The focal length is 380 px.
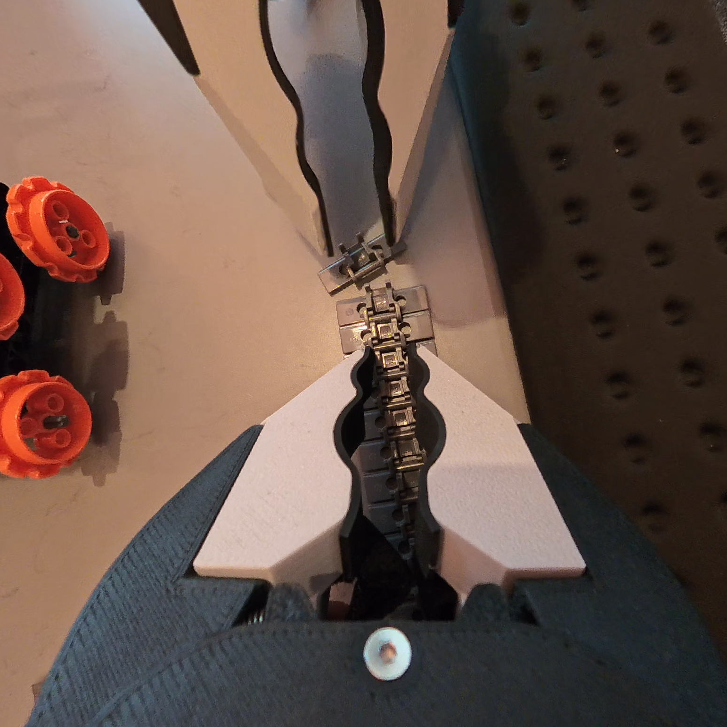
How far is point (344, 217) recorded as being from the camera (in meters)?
0.176

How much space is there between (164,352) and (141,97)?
0.436ft

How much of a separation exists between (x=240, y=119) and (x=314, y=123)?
86 mm

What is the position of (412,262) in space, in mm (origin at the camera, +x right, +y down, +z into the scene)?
(23, -42, 165)

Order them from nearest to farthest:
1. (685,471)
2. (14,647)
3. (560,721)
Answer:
(560,721), (685,471), (14,647)

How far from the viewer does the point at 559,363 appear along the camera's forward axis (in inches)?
5.05

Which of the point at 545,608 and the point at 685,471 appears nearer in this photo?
the point at 545,608

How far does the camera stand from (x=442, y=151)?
0.174 metres

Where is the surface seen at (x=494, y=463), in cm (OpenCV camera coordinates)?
(3.0, 2.2, 8.0)

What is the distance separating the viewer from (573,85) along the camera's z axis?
146 millimetres

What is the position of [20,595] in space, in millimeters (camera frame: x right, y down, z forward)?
(-143, 99, 166)

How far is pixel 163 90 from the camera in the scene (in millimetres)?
208

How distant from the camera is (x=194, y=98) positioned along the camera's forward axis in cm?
20.4

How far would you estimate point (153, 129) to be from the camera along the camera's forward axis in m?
0.205

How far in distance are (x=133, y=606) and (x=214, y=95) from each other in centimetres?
12.2

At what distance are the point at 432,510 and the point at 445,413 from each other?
0.031 metres

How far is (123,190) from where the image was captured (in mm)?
200

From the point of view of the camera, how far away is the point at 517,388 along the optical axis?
0.479 feet

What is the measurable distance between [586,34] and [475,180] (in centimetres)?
6.3

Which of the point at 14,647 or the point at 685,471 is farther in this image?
the point at 14,647

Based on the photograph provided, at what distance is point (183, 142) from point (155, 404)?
0.128 m

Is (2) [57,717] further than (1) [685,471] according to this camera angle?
No

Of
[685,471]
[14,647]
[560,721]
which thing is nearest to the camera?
[560,721]
